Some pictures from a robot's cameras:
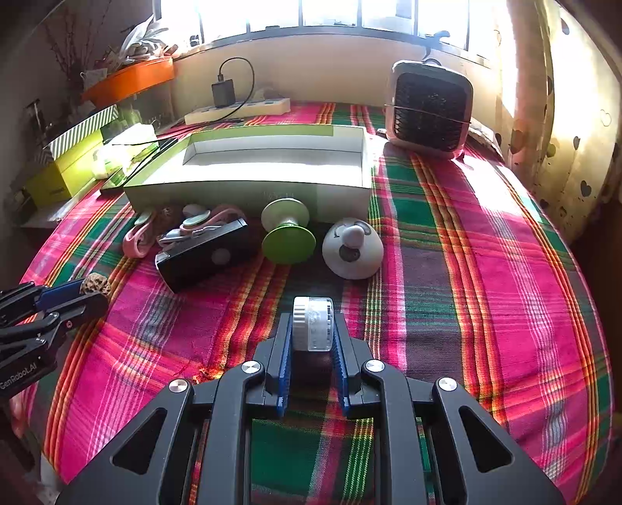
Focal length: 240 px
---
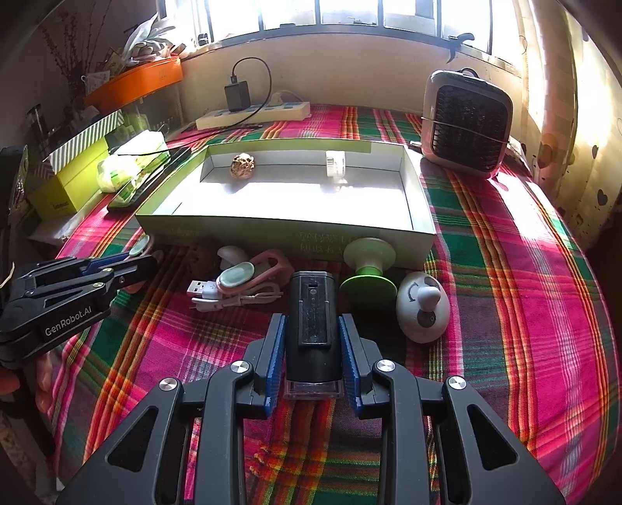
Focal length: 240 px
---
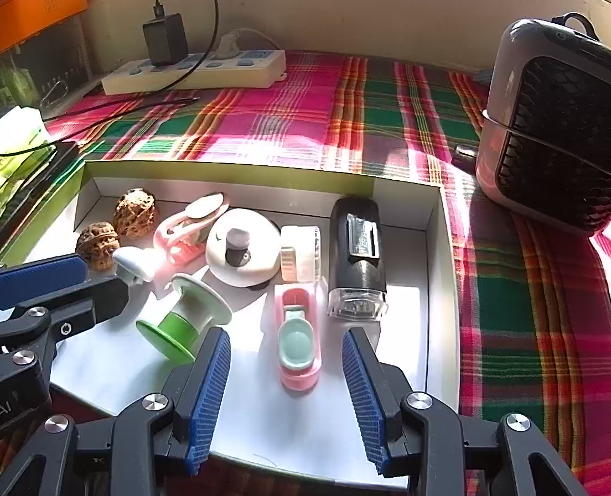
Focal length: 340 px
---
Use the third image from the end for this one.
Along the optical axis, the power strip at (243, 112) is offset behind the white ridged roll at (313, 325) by 329 mm.
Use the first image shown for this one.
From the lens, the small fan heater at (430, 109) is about 231 mm away.
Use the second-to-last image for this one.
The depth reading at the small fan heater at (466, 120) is 200 mm.
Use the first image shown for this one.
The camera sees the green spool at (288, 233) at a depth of 141 mm.
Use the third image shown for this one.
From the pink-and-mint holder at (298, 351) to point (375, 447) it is 60 mm.
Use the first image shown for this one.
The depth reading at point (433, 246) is 169 mm.
